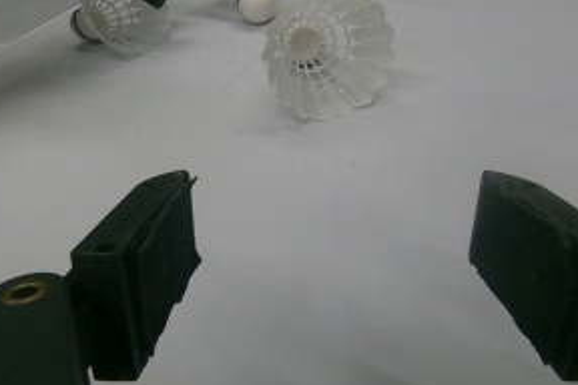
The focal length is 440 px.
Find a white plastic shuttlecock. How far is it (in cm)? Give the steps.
Location: (326, 57)
Edges: (270, 69), (394, 32)
Apparent size = √((394 − 270)² + (69 − 32)²) = 129 px
True size ≈ 6.4 cm
Distance from the camera = focal length × true size ÷ apparent size = 440 × 6.4 ÷ 129 = 21.8 cm
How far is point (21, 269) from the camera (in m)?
0.177
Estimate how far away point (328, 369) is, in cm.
12.9
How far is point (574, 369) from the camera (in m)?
0.072
